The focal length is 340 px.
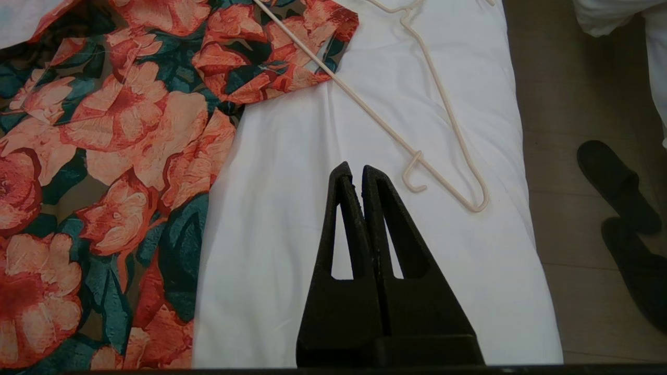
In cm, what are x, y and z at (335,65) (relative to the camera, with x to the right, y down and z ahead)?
(0.1, -12.1, 32.6)

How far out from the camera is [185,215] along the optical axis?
0.827 feet

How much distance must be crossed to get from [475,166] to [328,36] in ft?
0.620

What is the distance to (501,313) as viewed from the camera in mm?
238

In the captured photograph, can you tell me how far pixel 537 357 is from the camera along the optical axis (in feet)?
0.747

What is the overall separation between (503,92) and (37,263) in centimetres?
42.5

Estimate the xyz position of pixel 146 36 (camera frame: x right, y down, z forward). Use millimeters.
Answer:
(-194, -157, 341)

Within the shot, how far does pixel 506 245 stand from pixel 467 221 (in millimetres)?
34

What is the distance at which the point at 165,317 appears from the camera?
232 millimetres

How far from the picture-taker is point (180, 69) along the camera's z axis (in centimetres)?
32.2

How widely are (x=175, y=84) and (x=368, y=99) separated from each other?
0.597 feet

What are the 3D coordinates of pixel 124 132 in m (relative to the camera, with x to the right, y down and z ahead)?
(-0.189, -0.052, 0.299)

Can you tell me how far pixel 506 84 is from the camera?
12.91 inches

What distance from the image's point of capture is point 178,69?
0.322m

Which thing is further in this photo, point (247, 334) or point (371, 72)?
point (371, 72)

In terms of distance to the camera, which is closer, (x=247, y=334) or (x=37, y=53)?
(x=247, y=334)

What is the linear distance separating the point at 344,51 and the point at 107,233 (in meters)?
0.265

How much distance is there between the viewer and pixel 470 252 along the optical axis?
0.256m

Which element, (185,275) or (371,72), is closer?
(185,275)

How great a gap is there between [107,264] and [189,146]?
4.31 inches

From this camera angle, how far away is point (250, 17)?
352 millimetres
